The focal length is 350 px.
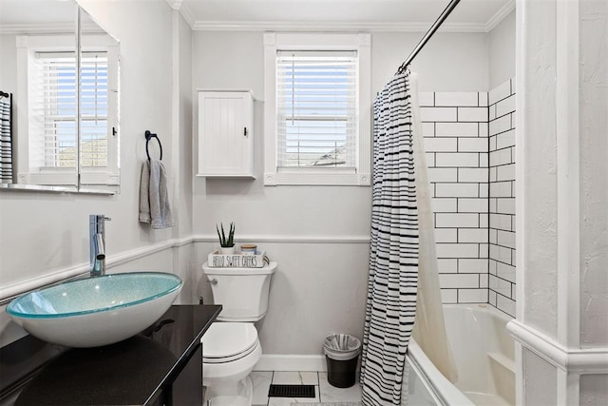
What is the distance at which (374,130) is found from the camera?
246 centimetres

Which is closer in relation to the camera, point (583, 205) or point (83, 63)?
point (583, 205)

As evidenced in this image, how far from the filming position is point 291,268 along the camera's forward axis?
8.32 ft

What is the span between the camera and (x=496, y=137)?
233 centimetres

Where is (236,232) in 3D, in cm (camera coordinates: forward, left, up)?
(253, 50, -21)

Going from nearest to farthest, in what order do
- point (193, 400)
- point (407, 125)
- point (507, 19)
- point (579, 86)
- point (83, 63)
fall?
point (579, 86) → point (193, 400) → point (83, 63) → point (407, 125) → point (507, 19)

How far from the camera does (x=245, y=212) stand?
2527mm

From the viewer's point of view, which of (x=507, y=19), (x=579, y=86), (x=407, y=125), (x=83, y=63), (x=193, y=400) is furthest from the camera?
(x=507, y=19)

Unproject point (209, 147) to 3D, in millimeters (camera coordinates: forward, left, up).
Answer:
(2322, 634, 370)

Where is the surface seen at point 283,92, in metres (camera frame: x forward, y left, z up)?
(2.55, 0.15, 0.81)

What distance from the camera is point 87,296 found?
113 cm

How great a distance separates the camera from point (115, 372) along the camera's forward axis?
81 cm

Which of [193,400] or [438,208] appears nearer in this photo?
[193,400]

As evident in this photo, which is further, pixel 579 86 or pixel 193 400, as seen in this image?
pixel 193 400

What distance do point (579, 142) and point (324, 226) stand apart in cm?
185

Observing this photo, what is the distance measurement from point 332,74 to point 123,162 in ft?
5.18

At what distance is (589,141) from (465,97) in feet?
6.01

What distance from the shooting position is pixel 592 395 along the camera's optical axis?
793mm

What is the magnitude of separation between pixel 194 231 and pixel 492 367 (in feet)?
7.09

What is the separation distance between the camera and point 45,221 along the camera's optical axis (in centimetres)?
118

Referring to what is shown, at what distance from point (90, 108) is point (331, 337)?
2.02 metres

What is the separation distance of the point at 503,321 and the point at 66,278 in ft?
7.75

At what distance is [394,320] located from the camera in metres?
1.84
